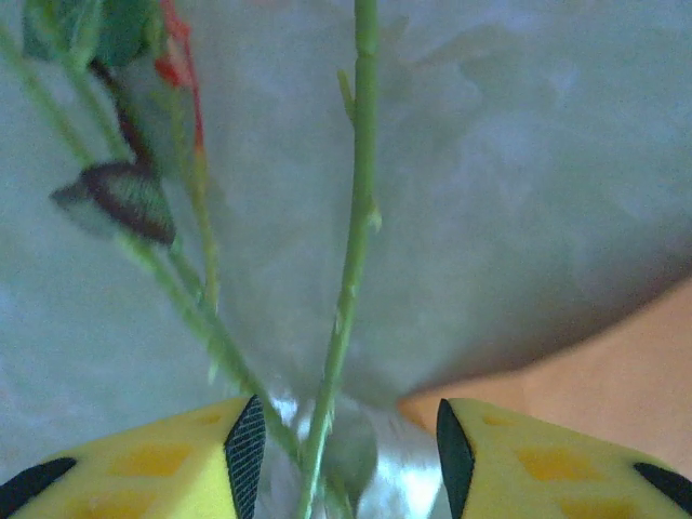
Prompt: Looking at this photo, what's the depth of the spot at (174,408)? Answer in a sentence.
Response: The camera sees the spot at (174,408) at a depth of 14.2 centimetres.

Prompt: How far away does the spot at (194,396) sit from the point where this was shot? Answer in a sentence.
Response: Seen from the camera, the spot at (194,396) lies at a depth of 13.9 centimetres.

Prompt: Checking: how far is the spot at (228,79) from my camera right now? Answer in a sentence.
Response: The spot at (228,79) appears at a camera distance of 10.9 centimetres.

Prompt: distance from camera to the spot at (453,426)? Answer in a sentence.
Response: From the lens, the spot at (453,426) is about 8.8 centimetres away.

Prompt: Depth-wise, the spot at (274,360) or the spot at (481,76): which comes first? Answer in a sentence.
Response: Looking at the spot at (274,360) and the spot at (481,76), what sits nearer the lens is the spot at (481,76).

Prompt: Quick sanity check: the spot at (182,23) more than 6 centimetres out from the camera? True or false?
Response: True.

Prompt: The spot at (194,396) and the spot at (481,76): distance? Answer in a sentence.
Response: In the real scene, the spot at (194,396) and the spot at (481,76) are separated by 12.8 centimetres, point to point.

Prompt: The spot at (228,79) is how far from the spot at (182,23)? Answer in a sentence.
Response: Measured in 3D, the distance from the spot at (182,23) to the spot at (228,79) is 1.7 centimetres.

